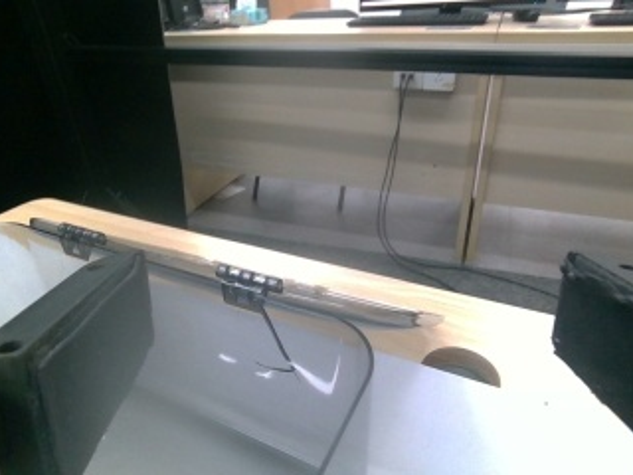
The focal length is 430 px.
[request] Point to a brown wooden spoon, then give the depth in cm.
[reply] I don't see a brown wooden spoon.
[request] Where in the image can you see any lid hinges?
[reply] (244,280)
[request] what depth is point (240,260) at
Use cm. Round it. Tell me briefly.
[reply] Point (240,260) sits about 41cm away.
